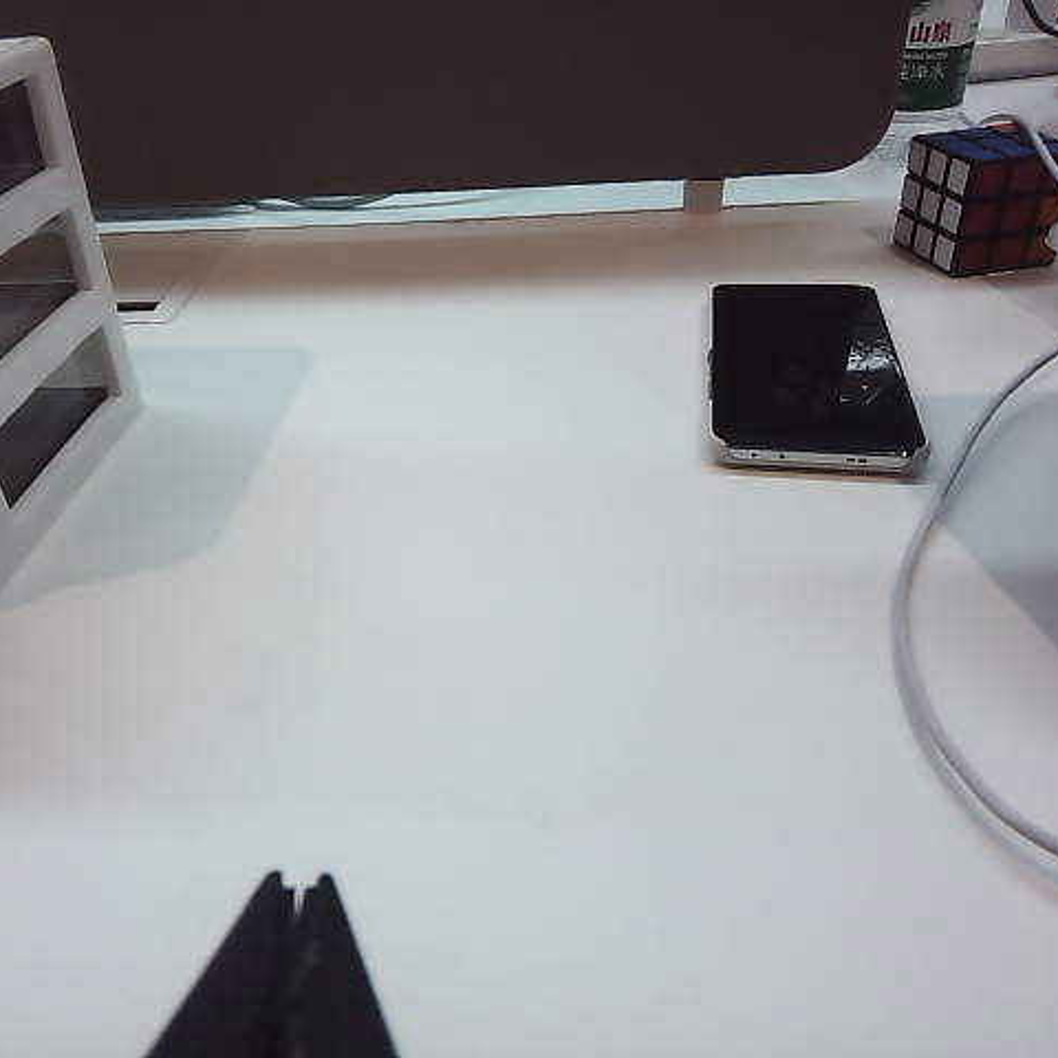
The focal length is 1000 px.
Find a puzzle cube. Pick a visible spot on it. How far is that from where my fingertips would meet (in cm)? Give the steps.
Where the fingertips would meet: pixel (302, 916), depth ≈ 9.6 cm
Puzzle cube: pixel (981, 195), depth ≈ 50.5 cm
Forward = object depth - fingertip depth = 50.5 - 9.6 = 40.9 cm
Right of the fingertips ≈ 30.3 cm
Down from the fingertips ≈ -20.3 cm
Distance = sqrt(forward^2 + right^2 + down^2) = sqrt(40.9^2 + 30.3^2 + (-20.3)^2) = 54.8 cm
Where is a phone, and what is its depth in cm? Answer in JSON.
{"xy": [814, 375], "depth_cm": 43.3}
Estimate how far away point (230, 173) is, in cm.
64.8
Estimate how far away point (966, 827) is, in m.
0.252
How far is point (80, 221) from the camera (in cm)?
40.5
